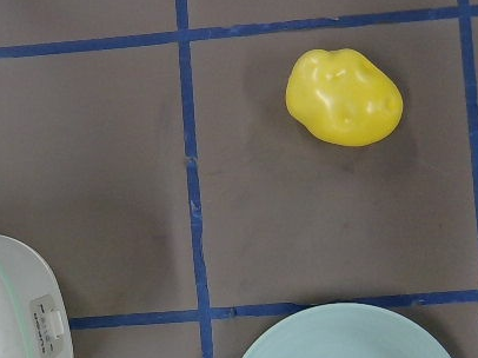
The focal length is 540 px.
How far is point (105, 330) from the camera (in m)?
0.472
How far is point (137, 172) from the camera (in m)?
0.472
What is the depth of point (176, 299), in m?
0.470
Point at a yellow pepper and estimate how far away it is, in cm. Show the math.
Location: (342, 97)
Endpoints: (298, 59), (384, 136)
Size in pixels = sqrt((384 - 298)^2 + (136 - 59)^2) = 115 px
Actual size: about 9.1 cm
Distance = focal length * actual size / size in pixels = 540 * 9.1 / 115 = 42.7 cm
